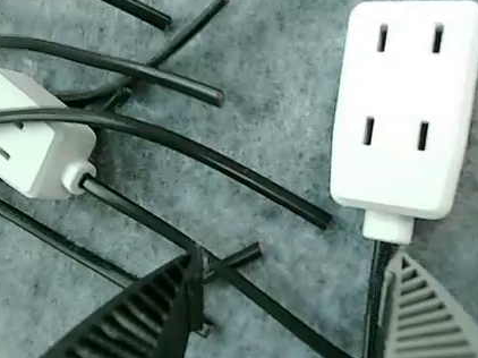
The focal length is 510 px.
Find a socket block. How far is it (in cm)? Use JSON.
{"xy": [408, 108], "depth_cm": 11.7}
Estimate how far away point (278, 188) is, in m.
0.143
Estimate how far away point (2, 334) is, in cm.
20.2
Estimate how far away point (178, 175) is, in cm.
16.7
